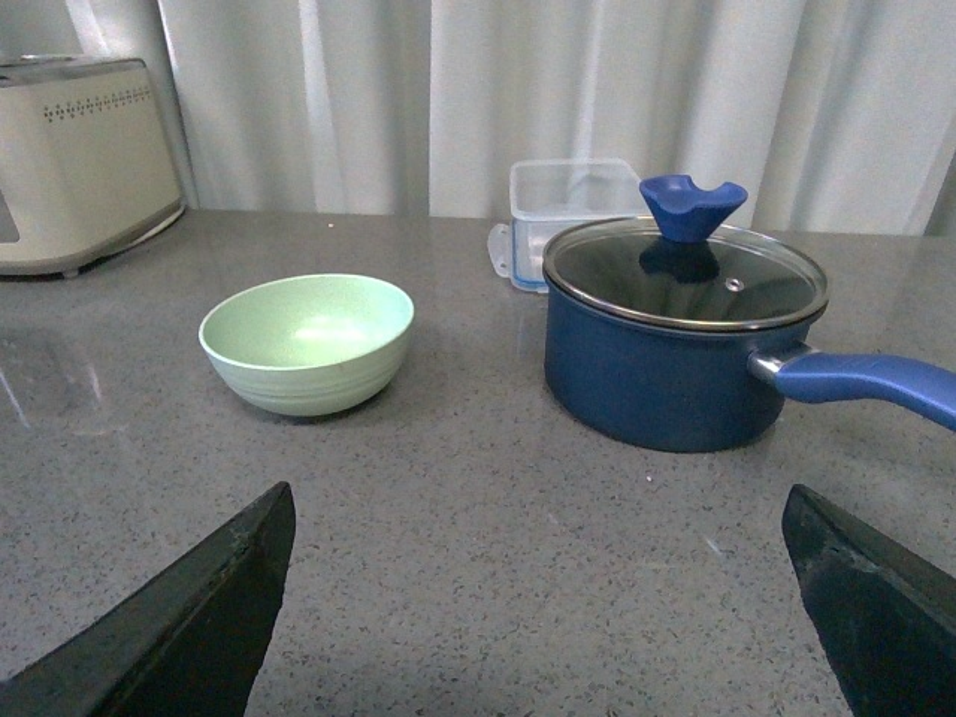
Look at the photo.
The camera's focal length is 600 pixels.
[request] If I nudge the long handle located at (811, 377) horizontally to increase its separation from the gripper, does it move right or left? Return JSON.
[reply] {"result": "right"}
[request] After a pan to centre the long handle that stops halfway, on which side of centre does the long handle remain, right or left? Return JSON.
[reply] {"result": "right"}
